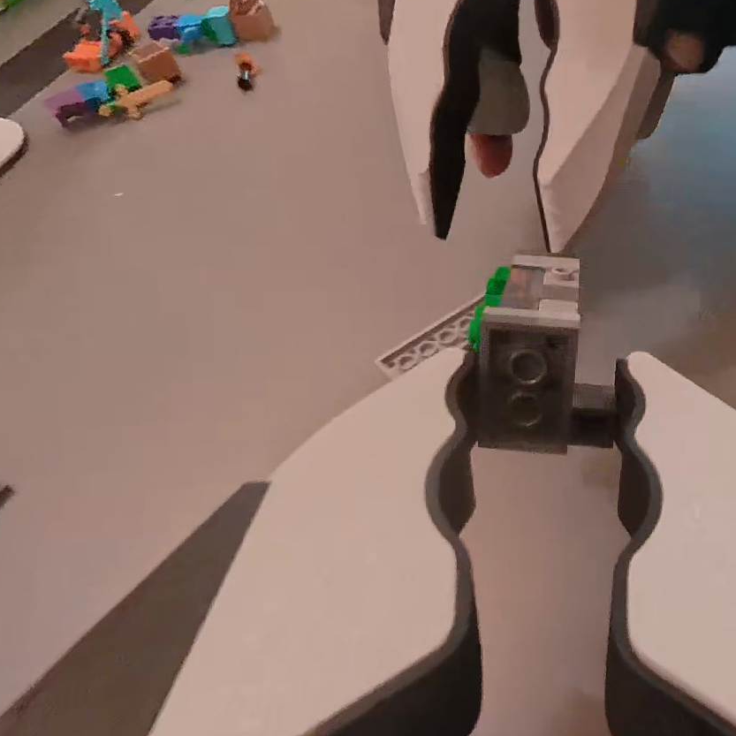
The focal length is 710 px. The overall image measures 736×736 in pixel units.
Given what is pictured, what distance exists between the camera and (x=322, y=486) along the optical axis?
96 millimetres

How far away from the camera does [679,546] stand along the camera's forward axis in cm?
7.6

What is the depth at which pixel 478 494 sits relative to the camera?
0.205 metres

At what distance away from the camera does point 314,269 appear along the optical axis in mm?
293

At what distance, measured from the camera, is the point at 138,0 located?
0.508 metres

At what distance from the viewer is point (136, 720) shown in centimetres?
7.0

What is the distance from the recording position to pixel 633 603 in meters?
0.070

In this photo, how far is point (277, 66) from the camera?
1.340 ft

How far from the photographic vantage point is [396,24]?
21.8cm

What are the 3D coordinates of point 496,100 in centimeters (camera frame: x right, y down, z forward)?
(4.5, -8.8, 23.9)
